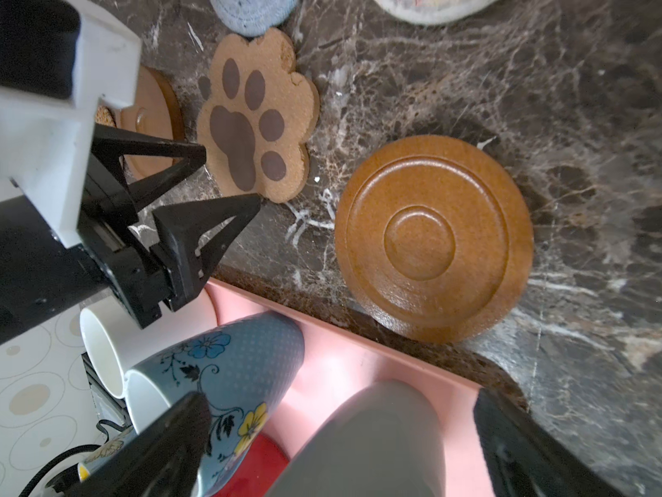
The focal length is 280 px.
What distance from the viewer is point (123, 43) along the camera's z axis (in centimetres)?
10.7

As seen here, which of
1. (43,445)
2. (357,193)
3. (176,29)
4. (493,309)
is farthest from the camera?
(43,445)

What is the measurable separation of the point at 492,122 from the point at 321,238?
122 mm

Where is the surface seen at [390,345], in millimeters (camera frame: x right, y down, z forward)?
(42, 63, 192)

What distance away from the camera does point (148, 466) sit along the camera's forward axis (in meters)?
0.070

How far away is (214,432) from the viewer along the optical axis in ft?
0.499

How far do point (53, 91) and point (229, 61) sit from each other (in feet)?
0.441

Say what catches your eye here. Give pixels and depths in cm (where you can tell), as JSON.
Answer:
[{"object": "paw coaster", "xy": [256, 117], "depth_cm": 20.5}, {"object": "grey-white cup", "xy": [374, 440]}]

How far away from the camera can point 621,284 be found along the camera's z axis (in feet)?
0.385

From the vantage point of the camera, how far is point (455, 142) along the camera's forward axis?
0.131m

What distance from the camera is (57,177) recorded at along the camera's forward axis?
0.393 ft

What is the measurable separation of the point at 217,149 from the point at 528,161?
220 mm

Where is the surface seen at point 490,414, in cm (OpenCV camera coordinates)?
(4.9, 4.7, 8.4)

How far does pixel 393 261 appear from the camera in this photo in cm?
16.8

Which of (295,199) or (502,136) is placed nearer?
(502,136)

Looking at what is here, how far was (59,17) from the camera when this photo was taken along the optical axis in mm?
93

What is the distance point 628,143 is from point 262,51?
204mm

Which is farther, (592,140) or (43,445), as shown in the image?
(43,445)
